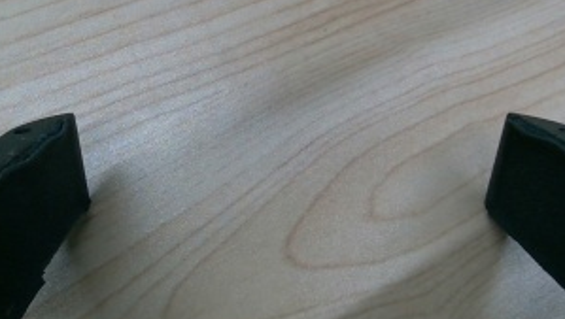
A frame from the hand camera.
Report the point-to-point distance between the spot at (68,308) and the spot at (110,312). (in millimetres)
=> Looks like 11 millimeters.
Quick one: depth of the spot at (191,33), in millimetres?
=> The camera is 136 millimeters from the spot at (191,33).
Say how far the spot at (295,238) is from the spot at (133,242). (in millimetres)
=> It comes to 47 millimeters.
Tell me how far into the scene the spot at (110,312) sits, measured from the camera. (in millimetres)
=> Roughly 110 millimeters from the viewpoint.
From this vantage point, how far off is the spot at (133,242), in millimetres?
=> Looks like 116 millimeters.
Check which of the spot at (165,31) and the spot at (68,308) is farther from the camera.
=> The spot at (165,31) is deeper.
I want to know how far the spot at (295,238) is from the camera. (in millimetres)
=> About 122 millimeters from the camera.
